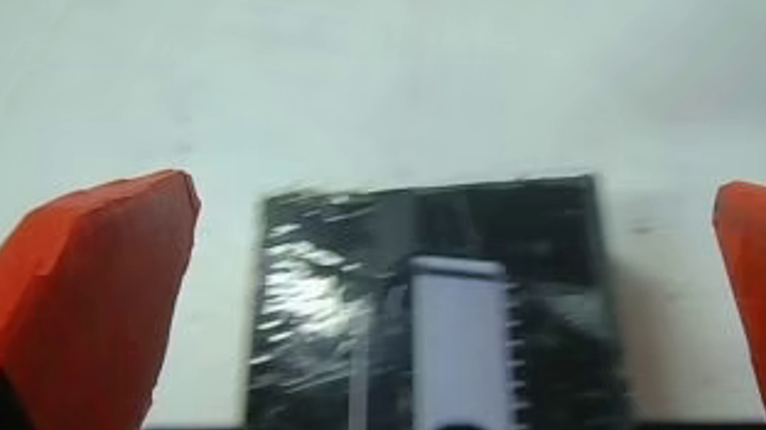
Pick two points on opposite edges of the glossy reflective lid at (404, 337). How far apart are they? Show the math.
Actual size: about 5.3 cm
Edge pixels: (254, 347), (614, 324)
Size in the image = sqrt((614 - 254)^2 + (347 - 324)^2) = 361 px
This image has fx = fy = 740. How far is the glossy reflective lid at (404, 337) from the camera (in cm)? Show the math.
Depth = focal length * actual size / size in the image = 740 * 5.3 / 361 = 10.9 cm
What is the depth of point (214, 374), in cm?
13.0
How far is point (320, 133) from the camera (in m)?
0.150
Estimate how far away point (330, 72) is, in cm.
15.7
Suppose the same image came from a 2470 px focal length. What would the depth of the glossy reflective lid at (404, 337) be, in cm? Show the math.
Depth = focal length * actual size / size in the image = 2470 * 5.3 / 361 = 36.3 cm
